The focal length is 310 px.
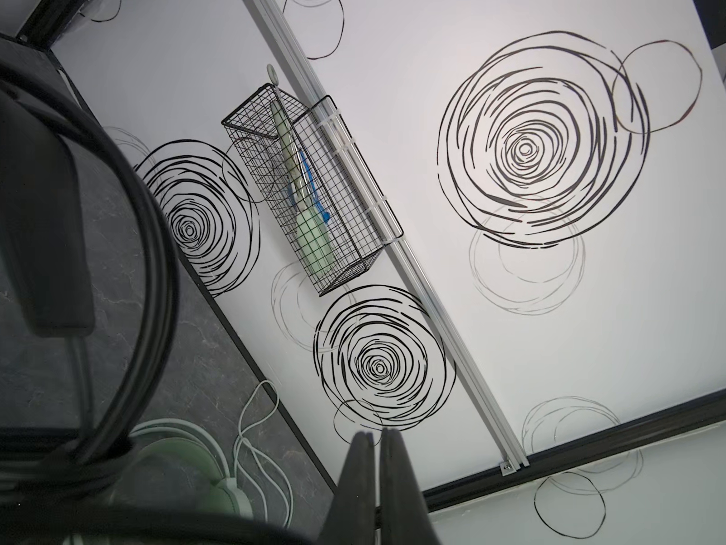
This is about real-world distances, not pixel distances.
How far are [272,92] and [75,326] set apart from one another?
0.362m

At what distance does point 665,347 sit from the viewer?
20.68 inches

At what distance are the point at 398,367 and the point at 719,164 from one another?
0.624m

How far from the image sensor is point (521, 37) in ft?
1.532

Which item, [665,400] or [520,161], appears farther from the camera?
[665,400]

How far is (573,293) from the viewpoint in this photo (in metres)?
0.538

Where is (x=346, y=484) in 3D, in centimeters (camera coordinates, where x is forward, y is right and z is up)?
(7.0, -0.4, -4.5)

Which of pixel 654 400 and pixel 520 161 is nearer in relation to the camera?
pixel 520 161

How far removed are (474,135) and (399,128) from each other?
13.0cm

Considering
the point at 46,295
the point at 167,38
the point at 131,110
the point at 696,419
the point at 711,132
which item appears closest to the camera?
the point at 46,295

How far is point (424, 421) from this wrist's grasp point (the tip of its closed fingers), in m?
0.648

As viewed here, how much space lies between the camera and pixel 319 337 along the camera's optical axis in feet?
2.251

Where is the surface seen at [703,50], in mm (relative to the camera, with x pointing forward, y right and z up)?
(419, 493, 301)

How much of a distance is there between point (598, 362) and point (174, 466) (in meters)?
0.742

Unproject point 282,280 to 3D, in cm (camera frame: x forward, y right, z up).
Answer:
(67.6, -17.6, -1.6)

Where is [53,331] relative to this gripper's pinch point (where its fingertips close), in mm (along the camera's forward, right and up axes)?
(25, -119, 29)

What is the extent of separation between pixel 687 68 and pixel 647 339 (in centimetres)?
40.7

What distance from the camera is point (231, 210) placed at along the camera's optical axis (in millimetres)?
665

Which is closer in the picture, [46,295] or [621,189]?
[46,295]

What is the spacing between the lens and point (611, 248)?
50.7 centimetres

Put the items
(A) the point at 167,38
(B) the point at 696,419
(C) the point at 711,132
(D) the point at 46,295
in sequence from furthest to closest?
(A) the point at 167,38
(B) the point at 696,419
(C) the point at 711,132
(D) the point at 46,295

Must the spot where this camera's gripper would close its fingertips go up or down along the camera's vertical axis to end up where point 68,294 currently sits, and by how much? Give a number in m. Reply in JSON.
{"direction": "up", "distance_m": 0.042}

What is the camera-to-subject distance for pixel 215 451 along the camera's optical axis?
0.484 m

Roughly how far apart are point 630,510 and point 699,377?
0.843 ft

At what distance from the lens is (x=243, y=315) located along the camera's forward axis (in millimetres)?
709

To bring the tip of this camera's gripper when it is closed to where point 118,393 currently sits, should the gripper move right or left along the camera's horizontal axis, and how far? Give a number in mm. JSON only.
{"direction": "left", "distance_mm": 92}

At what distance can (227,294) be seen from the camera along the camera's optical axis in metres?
0.706
